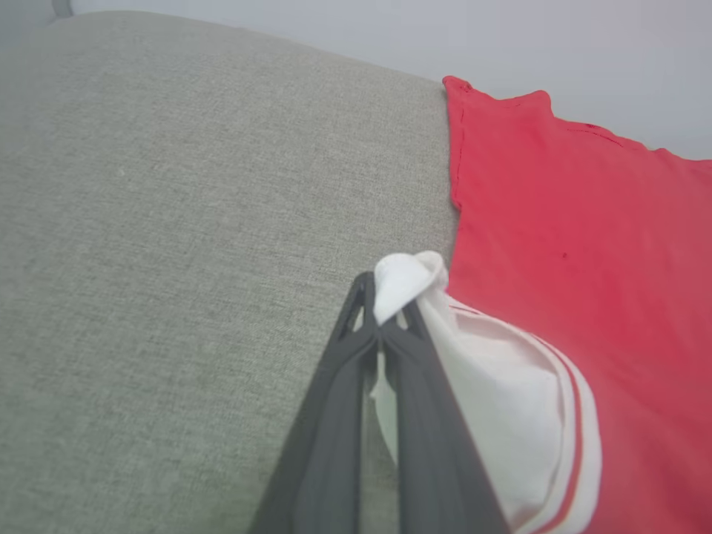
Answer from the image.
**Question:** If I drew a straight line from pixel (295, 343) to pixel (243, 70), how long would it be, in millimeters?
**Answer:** I get 254 millimeters.

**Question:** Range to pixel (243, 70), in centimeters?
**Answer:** The camera is 31.0 centimeters from pixel (243, 70).

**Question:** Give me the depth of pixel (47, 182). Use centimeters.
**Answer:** Estimated at 20.6 centimeters.

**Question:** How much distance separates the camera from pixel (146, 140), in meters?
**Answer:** Roughly 0.236 meters.

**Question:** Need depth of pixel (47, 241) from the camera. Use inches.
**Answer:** I'd estimate 7.3 inches.

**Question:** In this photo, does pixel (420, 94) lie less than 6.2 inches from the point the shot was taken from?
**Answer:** No.

